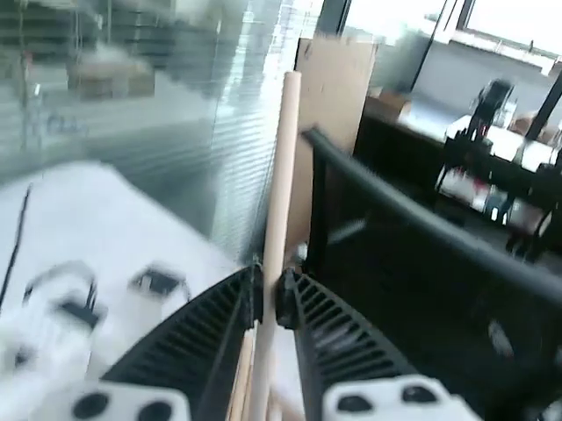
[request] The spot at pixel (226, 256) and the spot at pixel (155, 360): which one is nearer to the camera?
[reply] The spot at pixel (155, 360), I think.
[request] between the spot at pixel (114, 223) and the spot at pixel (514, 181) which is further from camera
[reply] The spot at pixel (514, 181) is the farther one.
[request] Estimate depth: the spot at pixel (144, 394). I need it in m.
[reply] It's roughly 0.074m from the lens.
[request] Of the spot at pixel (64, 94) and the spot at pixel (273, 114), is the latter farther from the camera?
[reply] yes
